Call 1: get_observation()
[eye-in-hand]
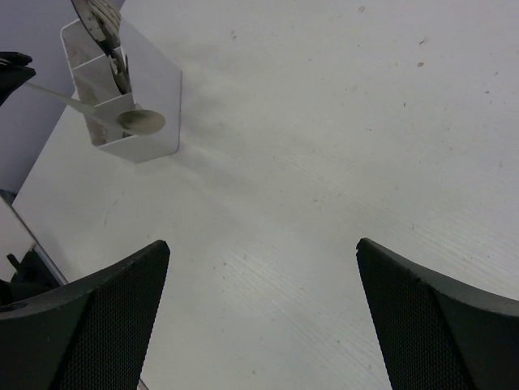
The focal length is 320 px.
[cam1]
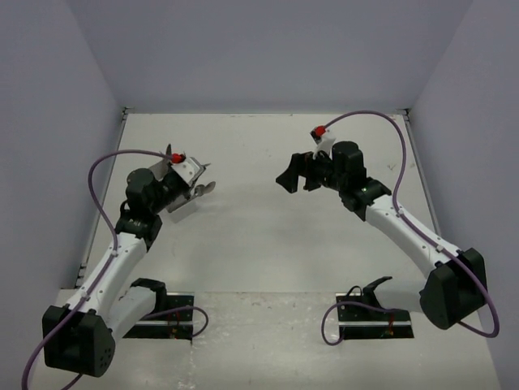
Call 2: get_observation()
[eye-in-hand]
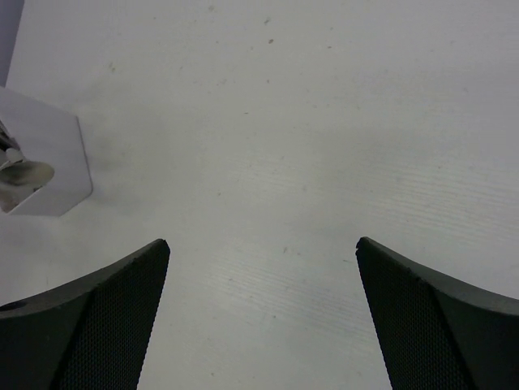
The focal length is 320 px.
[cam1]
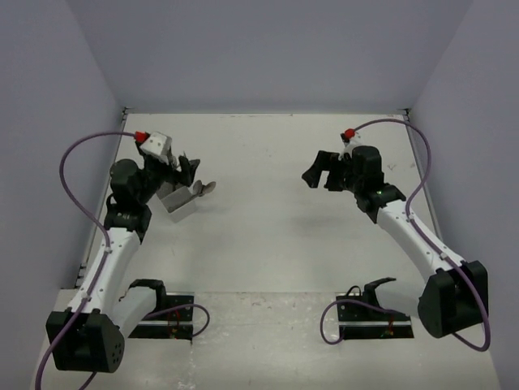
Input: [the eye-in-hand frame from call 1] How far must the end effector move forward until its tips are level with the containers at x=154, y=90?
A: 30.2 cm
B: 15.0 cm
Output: A: 30.2 cm
